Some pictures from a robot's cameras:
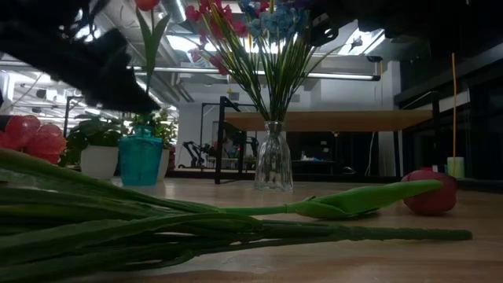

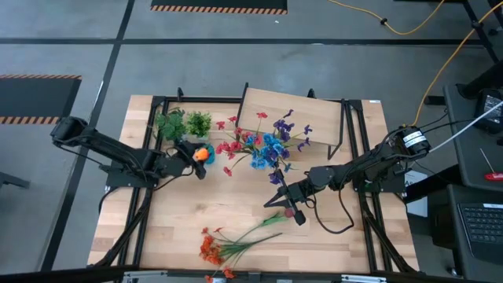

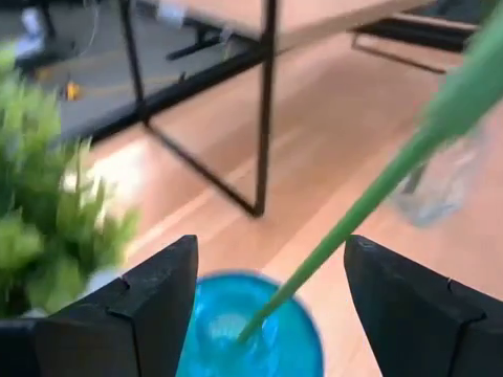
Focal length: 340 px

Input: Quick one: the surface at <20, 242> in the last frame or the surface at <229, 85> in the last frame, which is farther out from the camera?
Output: the surface at <229, 85> in the last frame
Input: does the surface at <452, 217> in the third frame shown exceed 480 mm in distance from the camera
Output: no
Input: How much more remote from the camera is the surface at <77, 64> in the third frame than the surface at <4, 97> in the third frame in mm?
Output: 2794 mm
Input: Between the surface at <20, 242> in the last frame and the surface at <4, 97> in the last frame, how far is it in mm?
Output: 63 mm
